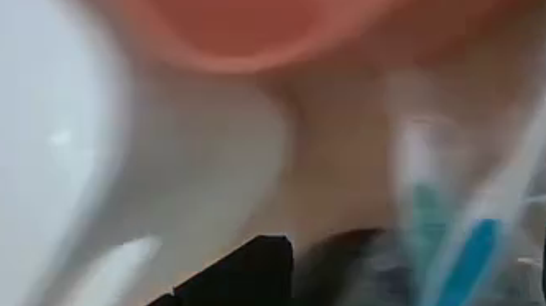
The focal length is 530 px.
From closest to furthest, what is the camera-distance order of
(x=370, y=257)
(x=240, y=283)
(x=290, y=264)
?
(x=240, y=283) → (x=290, y=264) → (x=370, y=257)

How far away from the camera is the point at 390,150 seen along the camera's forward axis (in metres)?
0.156

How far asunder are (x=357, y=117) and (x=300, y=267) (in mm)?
50

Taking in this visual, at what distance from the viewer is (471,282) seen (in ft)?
0.426

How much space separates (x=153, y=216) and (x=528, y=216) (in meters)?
0.096

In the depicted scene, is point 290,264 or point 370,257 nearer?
point 290,264

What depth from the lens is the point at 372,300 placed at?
150mm

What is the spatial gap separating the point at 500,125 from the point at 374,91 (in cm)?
4.0

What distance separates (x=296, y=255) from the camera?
0.173m

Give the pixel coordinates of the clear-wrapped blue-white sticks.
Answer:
(467,264)

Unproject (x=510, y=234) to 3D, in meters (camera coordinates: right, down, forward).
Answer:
(0.063, 0.022, 0.134)

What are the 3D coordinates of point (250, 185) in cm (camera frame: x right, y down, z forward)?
(-0.6, 1.0, 16.6)

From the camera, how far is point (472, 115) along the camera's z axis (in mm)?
143

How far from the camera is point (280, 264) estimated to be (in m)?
0.094

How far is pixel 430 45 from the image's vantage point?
5.83 inches

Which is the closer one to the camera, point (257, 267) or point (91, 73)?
point (257, 267)

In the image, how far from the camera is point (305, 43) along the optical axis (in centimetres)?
8.4

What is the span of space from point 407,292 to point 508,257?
3.0cm
